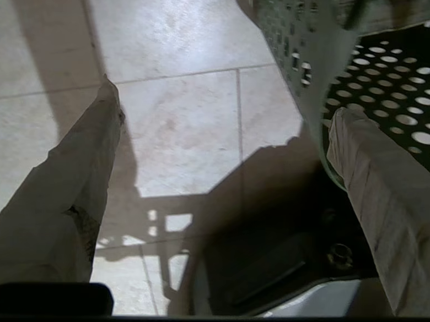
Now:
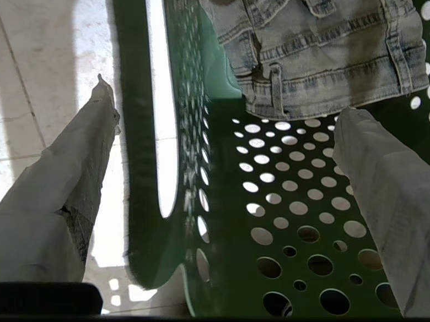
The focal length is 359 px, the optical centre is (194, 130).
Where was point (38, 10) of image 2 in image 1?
out of view
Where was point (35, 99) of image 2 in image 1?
[96, 31]
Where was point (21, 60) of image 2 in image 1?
out of view
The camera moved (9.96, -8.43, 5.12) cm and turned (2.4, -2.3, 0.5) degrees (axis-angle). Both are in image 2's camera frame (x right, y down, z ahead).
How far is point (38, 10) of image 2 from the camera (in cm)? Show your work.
Match in image 1: out of view, so can't triangulate
Estimated depth ≈ 46.5 cm
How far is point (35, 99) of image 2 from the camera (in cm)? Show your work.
Match in image 1: (96, 31)
Lens distortion: small
Corrected for the turn = (96, 31) rotated by (-2.4, 2.3, -0.5) degrees = (111, 49)
Shift in x = 111 - 35 = 76 px
Pixels from centre = 111 - 194 = -83 px
Depth = (focal length × move right - pixels from centre × move ahead) / shift = (359 × 9.96 - (-83) × 5.12) / 76 = (3575.64 - (-424.96)) / 76 = 4000.6 / 76 = 52.6 cm
